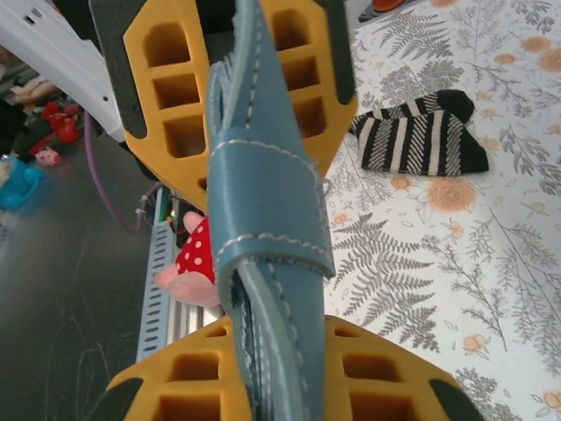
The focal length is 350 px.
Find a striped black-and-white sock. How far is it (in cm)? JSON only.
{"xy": [431, 144], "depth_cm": 39.9}
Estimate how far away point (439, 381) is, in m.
0.06
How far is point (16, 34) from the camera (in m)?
0.31
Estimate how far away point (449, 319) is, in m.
0.31
